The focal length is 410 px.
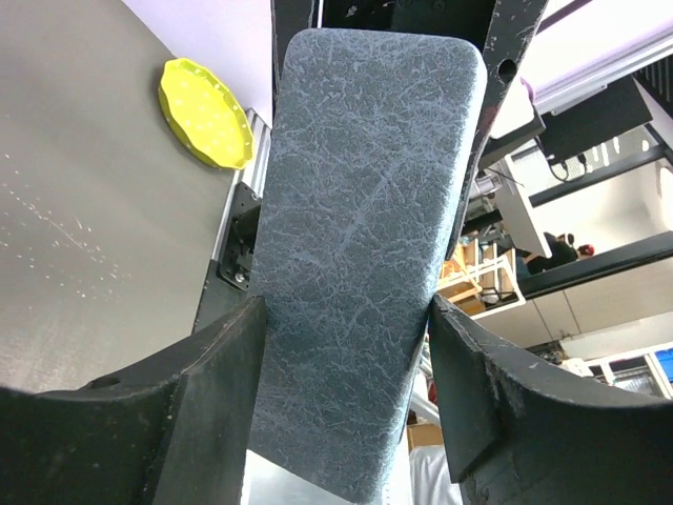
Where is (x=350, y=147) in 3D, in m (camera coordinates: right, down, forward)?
(0.003, -0.035, 0.138)

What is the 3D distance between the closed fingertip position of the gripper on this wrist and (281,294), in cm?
2.4

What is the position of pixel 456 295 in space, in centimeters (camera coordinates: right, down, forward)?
(95.8, 35.0, 342.0)

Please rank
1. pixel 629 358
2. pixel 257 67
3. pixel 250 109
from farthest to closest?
pixel 629 358, pixel 250 109, pixel 257 67

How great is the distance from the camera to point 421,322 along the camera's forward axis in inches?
5.44

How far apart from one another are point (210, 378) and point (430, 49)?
0.114 meters

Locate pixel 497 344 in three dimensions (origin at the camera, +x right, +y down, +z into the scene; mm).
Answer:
(37, 22, 97)

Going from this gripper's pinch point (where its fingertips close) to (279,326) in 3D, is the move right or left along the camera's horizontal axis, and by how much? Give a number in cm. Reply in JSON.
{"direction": "left", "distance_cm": 2.4}

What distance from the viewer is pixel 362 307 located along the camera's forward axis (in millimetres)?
143

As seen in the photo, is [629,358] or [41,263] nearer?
[41,263]

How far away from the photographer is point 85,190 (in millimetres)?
451

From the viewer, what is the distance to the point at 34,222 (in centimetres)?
39.2

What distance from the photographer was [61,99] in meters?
0.465

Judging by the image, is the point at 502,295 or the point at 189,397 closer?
the point at 189,397

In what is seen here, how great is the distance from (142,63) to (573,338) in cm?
418.2

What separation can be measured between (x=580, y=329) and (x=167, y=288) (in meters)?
4.081

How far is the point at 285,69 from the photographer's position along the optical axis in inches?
5.64

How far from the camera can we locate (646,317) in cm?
359.2

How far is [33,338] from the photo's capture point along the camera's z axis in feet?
1.169

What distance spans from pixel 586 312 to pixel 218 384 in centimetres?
421.0

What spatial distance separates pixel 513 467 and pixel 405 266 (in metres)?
0.075

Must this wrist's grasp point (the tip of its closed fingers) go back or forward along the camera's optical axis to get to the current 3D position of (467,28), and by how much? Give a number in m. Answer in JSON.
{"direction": "forward", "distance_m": 0.032}

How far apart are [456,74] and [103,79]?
0.557m

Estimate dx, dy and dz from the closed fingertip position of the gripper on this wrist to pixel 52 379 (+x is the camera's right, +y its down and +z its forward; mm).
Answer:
(-256, 92, 209)

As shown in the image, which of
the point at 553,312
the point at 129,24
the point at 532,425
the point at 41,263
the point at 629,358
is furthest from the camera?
the point at 553,312

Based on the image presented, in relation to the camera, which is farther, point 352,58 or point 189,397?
point 352,58

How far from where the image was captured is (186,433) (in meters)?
0.076
